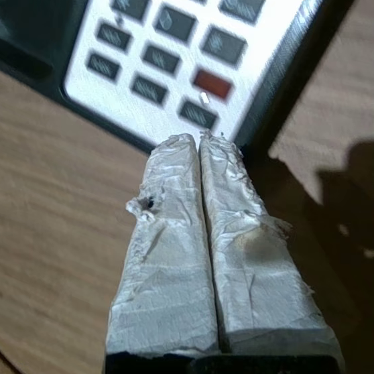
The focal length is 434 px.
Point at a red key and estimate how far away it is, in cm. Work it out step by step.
Pixel: (211, 83)
Endpoints: (196, 75), (229, 92)
Size in the image = sqrt((229 - 196)**2 + (92 - 75)**2) = 37 px
True size ~ 1.3 cm
Distance = focal length * true size / size in the image = 434 * 1.3 / 37 = 15.2 cm
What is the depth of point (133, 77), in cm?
16.3
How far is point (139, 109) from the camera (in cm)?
16.4
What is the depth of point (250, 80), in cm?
14.7
